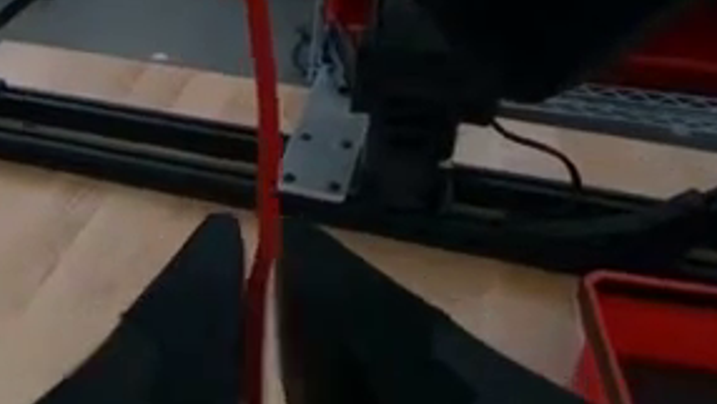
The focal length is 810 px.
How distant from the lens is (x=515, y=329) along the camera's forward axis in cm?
49.4

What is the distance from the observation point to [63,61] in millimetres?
688

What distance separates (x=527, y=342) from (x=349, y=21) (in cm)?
148.3

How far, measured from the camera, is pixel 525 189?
0.57 meters

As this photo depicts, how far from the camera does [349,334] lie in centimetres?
7.6

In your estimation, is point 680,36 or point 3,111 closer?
point 3,111

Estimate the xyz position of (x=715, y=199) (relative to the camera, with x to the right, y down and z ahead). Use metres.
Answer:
(0.198, -0.004, 0.512)

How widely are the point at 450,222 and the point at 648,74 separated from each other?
1419 mm

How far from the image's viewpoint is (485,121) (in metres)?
0.52

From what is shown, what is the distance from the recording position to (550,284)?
530mm

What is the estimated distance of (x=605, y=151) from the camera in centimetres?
65.1

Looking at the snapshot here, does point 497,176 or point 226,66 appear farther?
point 226,66

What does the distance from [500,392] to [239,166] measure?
1.684 ft

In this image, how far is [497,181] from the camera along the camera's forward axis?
1.885 feet

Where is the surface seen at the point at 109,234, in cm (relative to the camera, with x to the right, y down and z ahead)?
(-16.1, 2.2, 51.0)

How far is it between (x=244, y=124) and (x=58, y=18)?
84.21 inches

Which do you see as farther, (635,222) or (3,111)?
(3,111)

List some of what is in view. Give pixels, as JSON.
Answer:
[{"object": "red wire", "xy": [266, 214]}]
